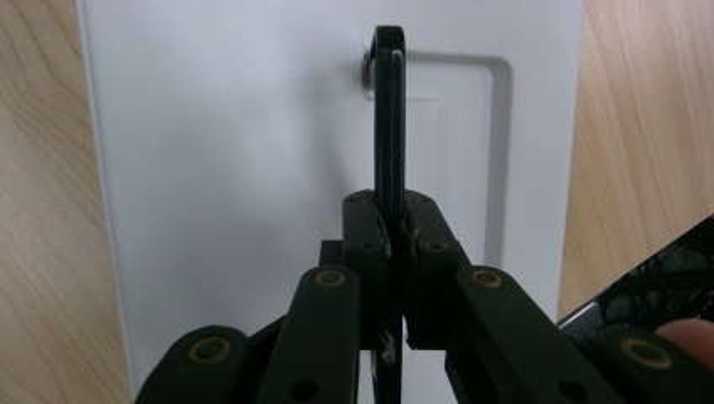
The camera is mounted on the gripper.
Compute the depth of the thin black flip-up handle at pixel 388,118 in camera coordinates. I need it in metres.
Answer:
0.089
Please tell me the depth of pixel 36,138 as seen from the camera. I need it in metres.
Answer:
0.125
Does pixel 149,337 appear deeper in the image than pixel 652,90?
Answer:
No.
What's the spatial distance between pixel 74,27 and the thin black flip-up handle at pixel 388,118 (metres)?
Answer:
0.115
From this vantage point, how far off is pixel 393,105 (metres)?
Answer:
0.088
i need the depth for pixel 251,116
I need it in metres.
Answer:
0.142
distance from camera to pixel 189,251 (metres)?
Answer:
0.144
Could you tell me how far apart pixel 149,337 and pixel 652,90 really are (metres)?
Answer:
0.271
